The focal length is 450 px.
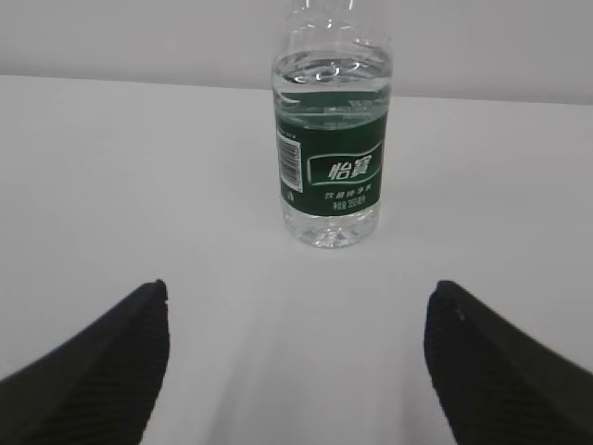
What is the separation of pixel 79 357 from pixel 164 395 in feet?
0.428

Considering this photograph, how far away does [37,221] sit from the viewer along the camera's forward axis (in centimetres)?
30.3

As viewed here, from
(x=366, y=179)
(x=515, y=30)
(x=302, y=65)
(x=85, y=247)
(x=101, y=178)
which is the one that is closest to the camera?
(x=302, y=65)

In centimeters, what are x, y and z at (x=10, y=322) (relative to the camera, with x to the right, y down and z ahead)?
(-14.8, 6.0, 23.6)

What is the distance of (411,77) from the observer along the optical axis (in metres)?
0.450

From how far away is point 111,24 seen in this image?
47.4 centimetres

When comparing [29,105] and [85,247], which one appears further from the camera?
[29,105]

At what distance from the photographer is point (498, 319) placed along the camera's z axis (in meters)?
0.095

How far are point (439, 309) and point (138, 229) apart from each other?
229 mm

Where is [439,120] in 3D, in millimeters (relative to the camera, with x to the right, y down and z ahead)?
(123, -75, 397)

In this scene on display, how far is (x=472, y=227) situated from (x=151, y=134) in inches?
10.67

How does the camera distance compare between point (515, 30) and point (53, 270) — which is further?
point (515, 30)

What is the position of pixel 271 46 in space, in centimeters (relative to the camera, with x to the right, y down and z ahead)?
(-2.6, -16.0, 45.8)

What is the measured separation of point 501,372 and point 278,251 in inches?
7.72

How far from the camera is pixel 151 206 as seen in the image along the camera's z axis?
0.311 m

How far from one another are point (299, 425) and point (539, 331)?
0.399 ft

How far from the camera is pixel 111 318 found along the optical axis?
0.097 m

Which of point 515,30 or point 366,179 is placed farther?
point 515,30

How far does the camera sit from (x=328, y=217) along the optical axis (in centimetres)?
25.0

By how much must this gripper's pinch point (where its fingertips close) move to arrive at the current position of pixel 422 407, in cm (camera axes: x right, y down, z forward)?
(5.3, 5.8, 6.8)

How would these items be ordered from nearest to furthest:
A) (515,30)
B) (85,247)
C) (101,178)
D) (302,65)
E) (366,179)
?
(302,65) < (366,179) < (85,247) < (101,178) < (515,30)

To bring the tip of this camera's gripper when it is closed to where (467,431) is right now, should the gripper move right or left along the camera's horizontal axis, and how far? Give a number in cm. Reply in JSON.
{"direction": "right", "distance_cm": 3.7}

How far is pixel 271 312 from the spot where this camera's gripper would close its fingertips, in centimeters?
11.7

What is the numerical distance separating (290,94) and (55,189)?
8.32 inches

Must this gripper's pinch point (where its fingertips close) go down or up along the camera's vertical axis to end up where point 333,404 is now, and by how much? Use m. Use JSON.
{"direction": "down", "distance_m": 0.058}

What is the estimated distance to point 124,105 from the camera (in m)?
0.444

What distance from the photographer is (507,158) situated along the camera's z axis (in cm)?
34.2
